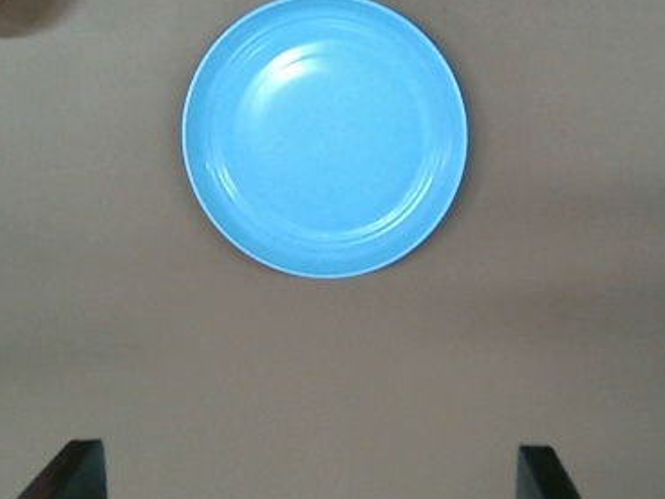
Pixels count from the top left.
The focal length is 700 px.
Operator: From where this photo was taken, how far away is point (206, 319)? A rough figure will do.
Robot: 548 mm
Operator: The blue plate at (324, 136) and point (60, 422): distance? A rough figure will do.
Robot: 316 mm
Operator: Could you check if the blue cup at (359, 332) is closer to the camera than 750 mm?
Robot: no blue cup visible
Operator: How far is point (384, 425) from point (100, 297)? A rough figure will do.
Robot: 242 mm
